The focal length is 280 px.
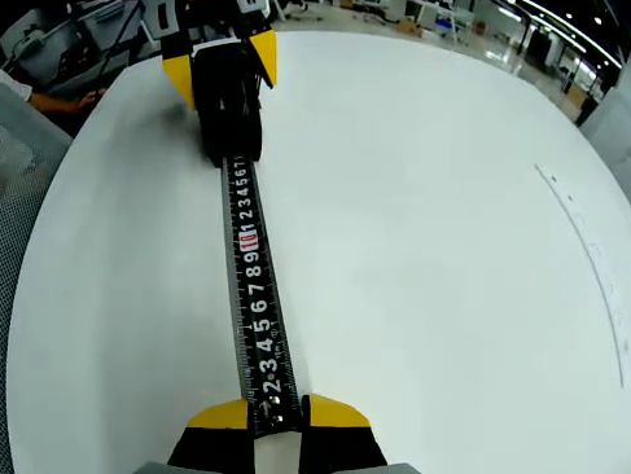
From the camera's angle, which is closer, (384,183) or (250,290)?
(250,290)

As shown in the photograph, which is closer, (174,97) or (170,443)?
(170,443)

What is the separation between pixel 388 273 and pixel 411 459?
0.10 metres

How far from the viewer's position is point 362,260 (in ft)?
0.51

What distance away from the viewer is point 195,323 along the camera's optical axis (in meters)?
0.13

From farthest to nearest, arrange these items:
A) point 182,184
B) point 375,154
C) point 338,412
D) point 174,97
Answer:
point 174,97 > point 375,154 > point 182,184 > point 338,412

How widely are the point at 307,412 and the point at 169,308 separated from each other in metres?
0.09

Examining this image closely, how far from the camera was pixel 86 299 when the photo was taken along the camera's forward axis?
0.416 feet

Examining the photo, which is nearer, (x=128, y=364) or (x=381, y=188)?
(x=128, y=364)

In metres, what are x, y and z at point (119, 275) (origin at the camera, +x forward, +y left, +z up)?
(0.138, 0.121, -0.022)

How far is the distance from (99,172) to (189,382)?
20.1 cm

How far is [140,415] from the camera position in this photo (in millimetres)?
98

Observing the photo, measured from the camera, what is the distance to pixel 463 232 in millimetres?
174

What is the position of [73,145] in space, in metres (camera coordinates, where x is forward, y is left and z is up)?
(0.210, 0.269, 0.116)

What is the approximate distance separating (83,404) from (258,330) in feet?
0.40

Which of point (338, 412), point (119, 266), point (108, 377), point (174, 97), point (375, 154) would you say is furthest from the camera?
point (174, 97)

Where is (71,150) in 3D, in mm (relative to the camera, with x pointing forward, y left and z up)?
(205, 265, 108)

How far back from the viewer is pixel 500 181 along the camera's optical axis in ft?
0.69

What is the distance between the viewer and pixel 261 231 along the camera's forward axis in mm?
147

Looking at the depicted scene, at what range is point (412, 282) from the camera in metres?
0.15

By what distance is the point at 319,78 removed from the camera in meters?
0.27

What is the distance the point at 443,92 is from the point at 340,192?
0.24 meters

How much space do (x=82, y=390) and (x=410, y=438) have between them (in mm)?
187
